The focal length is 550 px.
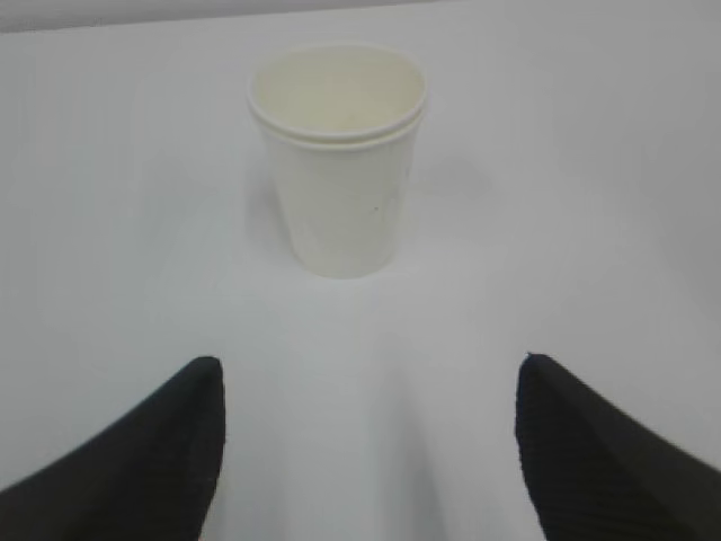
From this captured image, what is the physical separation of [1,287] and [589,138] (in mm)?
327

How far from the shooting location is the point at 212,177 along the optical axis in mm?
318

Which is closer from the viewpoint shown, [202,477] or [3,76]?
[202,477]

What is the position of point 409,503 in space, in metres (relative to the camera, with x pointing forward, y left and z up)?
(0.186, -0.016, -0.084)

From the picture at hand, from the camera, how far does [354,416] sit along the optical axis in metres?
0.209

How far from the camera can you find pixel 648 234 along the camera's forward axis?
277mm

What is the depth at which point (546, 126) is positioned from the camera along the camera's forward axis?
349 mm

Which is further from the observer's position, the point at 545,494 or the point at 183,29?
the point at 183,29

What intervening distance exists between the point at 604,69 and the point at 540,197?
0.164 metres

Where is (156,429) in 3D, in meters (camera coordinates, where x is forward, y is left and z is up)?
(0.087, 0.032, -0.028)

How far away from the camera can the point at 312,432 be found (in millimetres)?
205

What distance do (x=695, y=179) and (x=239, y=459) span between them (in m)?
0.277

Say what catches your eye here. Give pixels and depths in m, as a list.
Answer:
- cup [339,158]: 0.203 m

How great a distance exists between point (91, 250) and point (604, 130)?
0.990ft

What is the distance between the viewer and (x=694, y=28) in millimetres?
449

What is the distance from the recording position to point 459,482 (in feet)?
0.626

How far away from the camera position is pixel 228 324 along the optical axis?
9.51 inches

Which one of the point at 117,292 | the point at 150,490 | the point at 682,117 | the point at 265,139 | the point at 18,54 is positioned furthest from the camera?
the point at 18,54
